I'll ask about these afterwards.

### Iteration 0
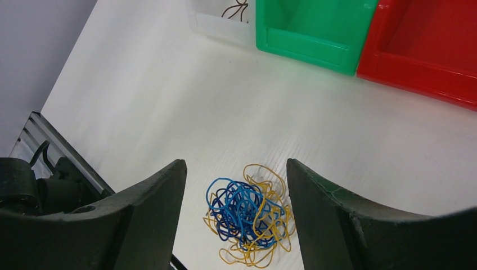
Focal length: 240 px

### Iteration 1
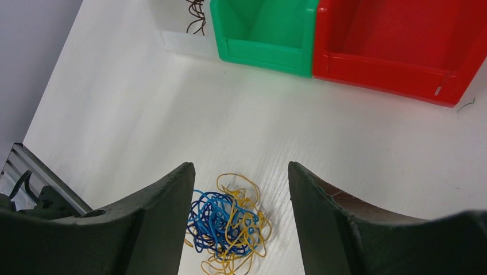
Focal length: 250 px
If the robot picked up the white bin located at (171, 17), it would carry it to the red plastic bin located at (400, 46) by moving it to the right in the frame.
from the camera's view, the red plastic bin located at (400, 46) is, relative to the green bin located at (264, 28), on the right.
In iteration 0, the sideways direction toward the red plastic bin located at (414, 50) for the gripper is right.
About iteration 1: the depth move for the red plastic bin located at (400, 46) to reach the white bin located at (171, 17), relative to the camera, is farther
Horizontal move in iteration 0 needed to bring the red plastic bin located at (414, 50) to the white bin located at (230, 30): left.
